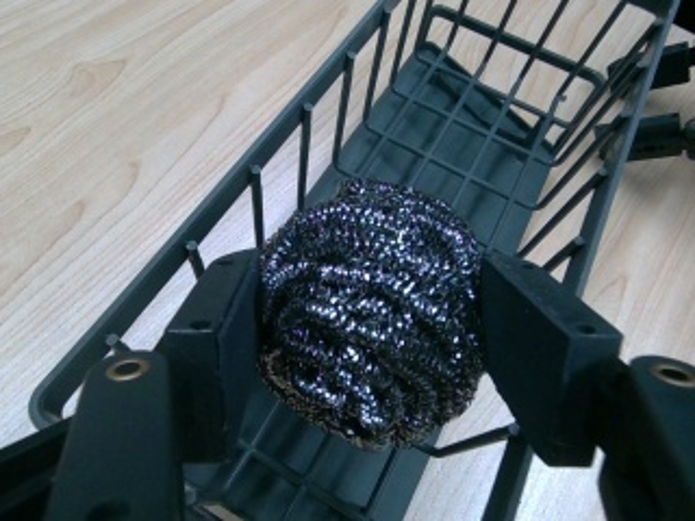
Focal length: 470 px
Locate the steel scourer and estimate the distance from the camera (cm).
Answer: [374, 311], 8.7 cm
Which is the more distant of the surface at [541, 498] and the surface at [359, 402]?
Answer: The surface at [541, 498] is deeper.
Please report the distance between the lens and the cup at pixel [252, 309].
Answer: I'd need a view that shows the cup, and this one doesn't.
